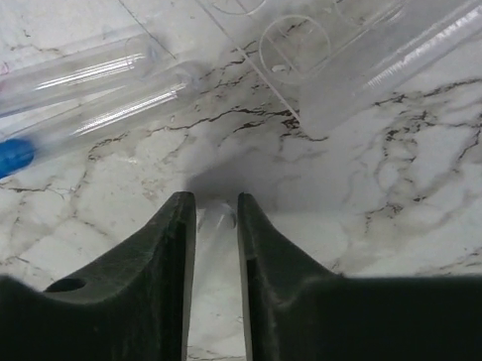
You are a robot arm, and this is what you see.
Centering the tool tip on the blue cap at column 7, row 156 calls for a sideways translation of 2.8 inches left.
To be level with the blue cap at column 7, row 156, the gripper must still advance 0.4 inches.
